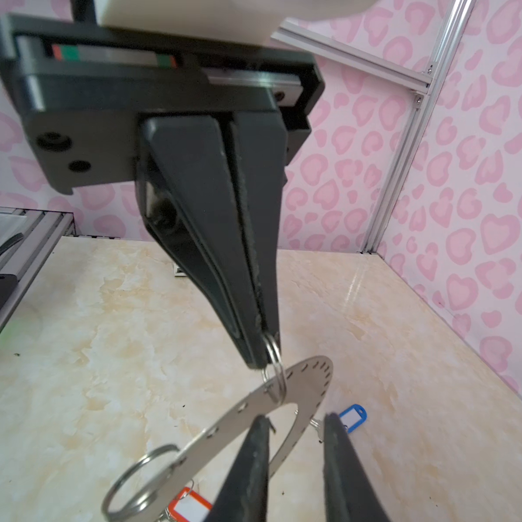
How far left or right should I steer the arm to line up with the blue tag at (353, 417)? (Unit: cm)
7.4 cm to the right

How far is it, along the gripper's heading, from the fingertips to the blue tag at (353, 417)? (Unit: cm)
approx. 18.0 cm

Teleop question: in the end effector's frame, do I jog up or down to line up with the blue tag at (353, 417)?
down

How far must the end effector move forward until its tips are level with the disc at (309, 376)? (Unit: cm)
approx. 3.2 cm

